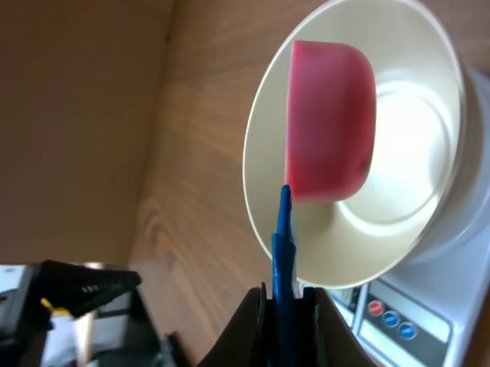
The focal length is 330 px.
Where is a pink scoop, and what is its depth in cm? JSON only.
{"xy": [332, 95], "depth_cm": 12.8}
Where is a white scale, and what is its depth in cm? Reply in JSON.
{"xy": [409, 312], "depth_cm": 22.4}
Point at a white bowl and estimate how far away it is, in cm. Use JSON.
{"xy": [357, 233], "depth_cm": 23.9}
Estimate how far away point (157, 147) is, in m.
0.80
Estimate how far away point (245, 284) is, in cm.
43.2
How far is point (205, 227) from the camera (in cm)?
54.2
